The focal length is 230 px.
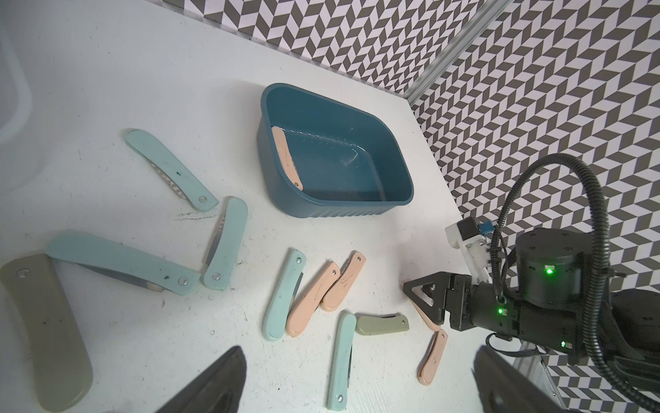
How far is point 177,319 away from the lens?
0.20 meters

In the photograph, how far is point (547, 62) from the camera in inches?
20.92

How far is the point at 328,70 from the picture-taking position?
55.1cm

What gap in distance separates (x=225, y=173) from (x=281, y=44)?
320 mm

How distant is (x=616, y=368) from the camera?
20.1 centimetres

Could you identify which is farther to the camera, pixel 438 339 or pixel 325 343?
pixel 438 339

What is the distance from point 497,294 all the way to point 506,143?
49.7 cm

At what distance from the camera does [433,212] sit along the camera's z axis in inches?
22.07

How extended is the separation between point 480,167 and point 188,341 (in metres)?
0.74

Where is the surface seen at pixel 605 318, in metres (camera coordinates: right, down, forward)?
(0.232, 0.082, 0.208)

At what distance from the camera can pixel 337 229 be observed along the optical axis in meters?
0.35

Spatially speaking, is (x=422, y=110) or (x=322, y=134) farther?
(x=422, y=110)

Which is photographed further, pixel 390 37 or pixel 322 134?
pixel 390 37

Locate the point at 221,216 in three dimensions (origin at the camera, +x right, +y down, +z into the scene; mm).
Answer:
(-143, -4, 256)

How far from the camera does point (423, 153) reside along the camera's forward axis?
0.65 m

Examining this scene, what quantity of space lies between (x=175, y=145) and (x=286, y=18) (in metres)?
0.32

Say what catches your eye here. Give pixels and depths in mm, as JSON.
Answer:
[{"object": "mint knife", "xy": [341, 361], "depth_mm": 276}]

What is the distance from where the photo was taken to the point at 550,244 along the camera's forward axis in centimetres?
22.3
